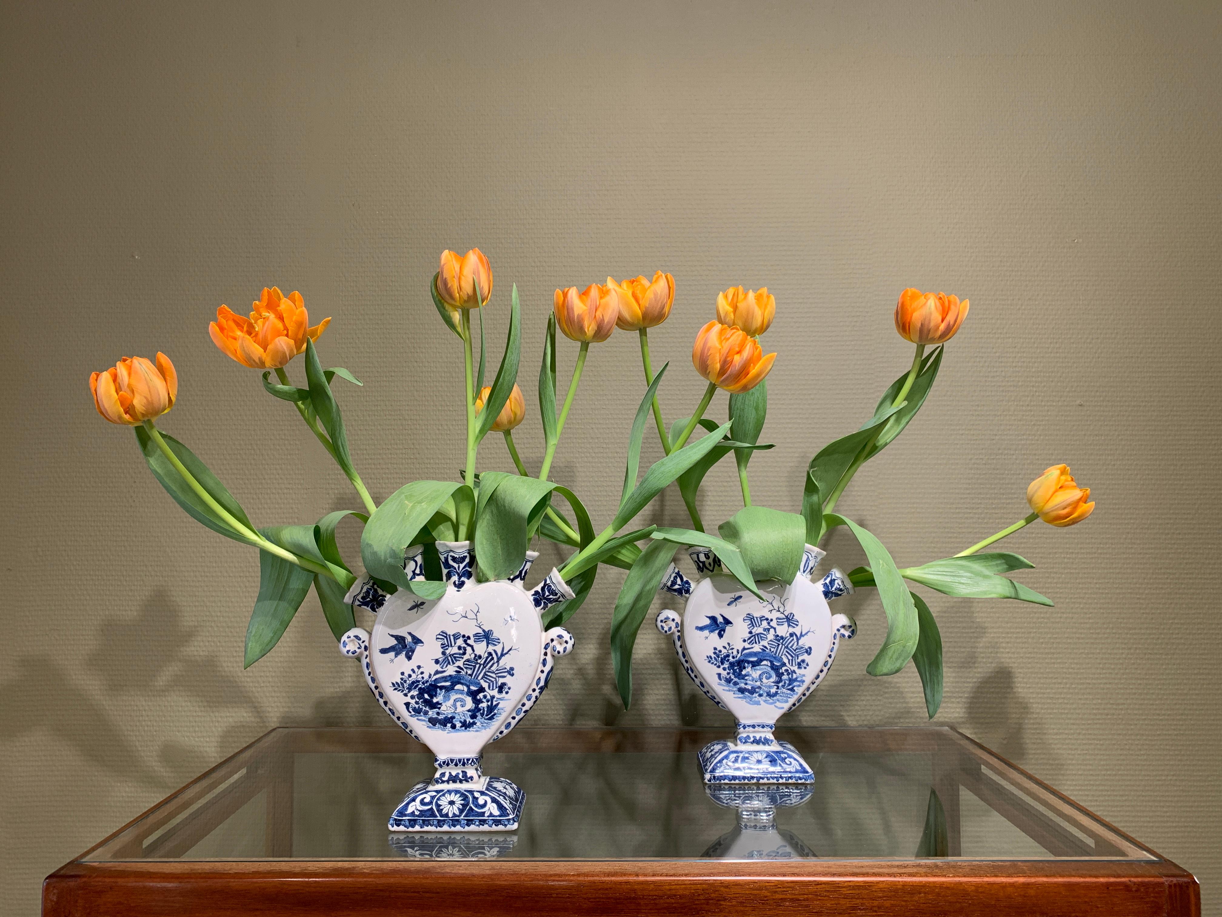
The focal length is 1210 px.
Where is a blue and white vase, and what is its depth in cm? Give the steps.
Location: (460, 679)
Edge pixels: (455, 830), (462, 542)
Apparent size = √((462 − 455)² + (830 − 542)²) = 288 px
Actual size ≈ 21.0 cm
Distance = focal length × actual size ÷ apparent size = 1210 × 21.0 ÷ 288 = 88.2 cm
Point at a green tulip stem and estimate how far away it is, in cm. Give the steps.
Location: (227, 514)
Edge pixels: (144, 428), (332, 577)
Apparent size = √((332 − 144)² + (577 − 428)²) = 240 px
Actual size ≈ 18.1 cm
Distance = focal length × actual size ÷ apparent size = 1210 × 18.1 ÷ 240 = 91.3 cm
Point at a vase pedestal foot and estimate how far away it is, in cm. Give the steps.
Location: (460, 807)
Edge pixels: (390, 817), (524, 798)
Apparent size = √((524 − 390)² + (817 − 798)²) = 135 px
Actual size ≈ 9.8 cm
Distance = focal length × actual size ÷ apparent size = 1210 × 9.8 ÷ 135 = 87.8 cm
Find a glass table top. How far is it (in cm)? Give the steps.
Location: (623, 801)
Edge pixels: (88, 852), (1136, 845)
Apparent size = √((1136 − 88)² + (852 − 845)²) = 1048 px
Actual size ≈ 78.7 cm
Distance = focal length × actual size ÷ apparent size = 1210 × 78.7 ÷ 1048 = 90.9 cm
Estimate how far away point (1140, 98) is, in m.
1.254
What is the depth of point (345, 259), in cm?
124.9
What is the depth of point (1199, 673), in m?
1.191
